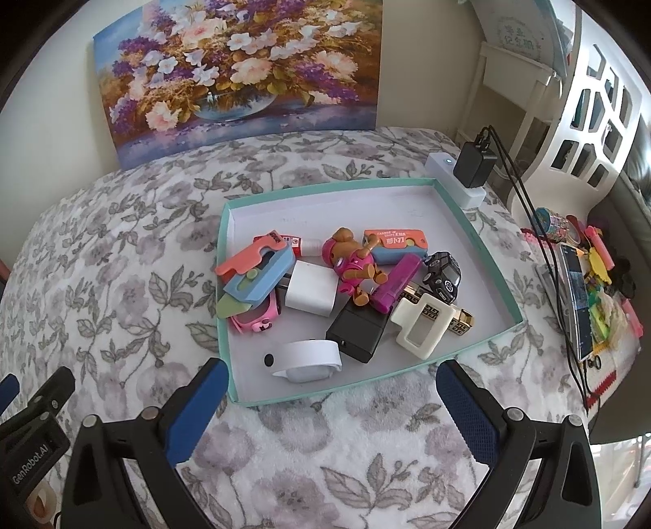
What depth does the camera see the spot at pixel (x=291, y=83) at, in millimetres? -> about 347 mm
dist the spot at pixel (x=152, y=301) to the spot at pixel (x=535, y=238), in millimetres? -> about 586 mm
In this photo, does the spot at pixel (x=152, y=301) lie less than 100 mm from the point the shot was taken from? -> no
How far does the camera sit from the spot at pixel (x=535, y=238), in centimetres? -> about 32.6 cm
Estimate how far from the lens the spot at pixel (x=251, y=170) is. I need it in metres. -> about 0.358 m
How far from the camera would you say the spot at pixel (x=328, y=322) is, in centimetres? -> about 23.3 cm
